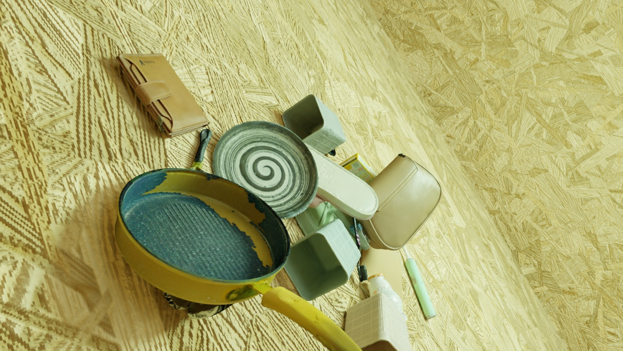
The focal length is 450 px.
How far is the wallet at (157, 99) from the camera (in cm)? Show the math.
Edges: (134, 54), (190, 131)
Physical size ~ 14.0 cm
Apparent size = sqrt((190 - 134)**2 + (131 - 54)**2) = 95 px
Distance from the camera = focal length * physical size / apparent size = 450 * 14.0 / 95 = 66.3 cm
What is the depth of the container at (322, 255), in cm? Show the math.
Edges: (290, 279), (355, 243)
Physical size ~ 12.3 cm
Apparent size = sqrt((355 - 290)**2 + (279 - 243)**2) = 74 px
Distance from the camera = focal length * physical size / apparent size = 450 * 12.3 / 74 = 74.8 cm
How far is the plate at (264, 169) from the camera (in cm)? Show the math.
Edges: (223, 134), (315, 195)
Physical size ~ 18.1 cm
Apparent size = sqrt((315 - 223)**2 + (195 - 134)**2) = 110 px
Distance from the camera = focal length * physical size / apparent size = 450 * 18.1 / 110 = 74.0 cm
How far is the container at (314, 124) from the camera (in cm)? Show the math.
Edges: (294, 104), (338, 146)
Physical size ~ 13.2 cm
Apparent size = sqrt((338 - 294)**2 + (146 - 104)**2) = 61 px
Distance from the camera = focal length * physical size / apparent size = 450 * 13.2 / 61 = 97.4 cm
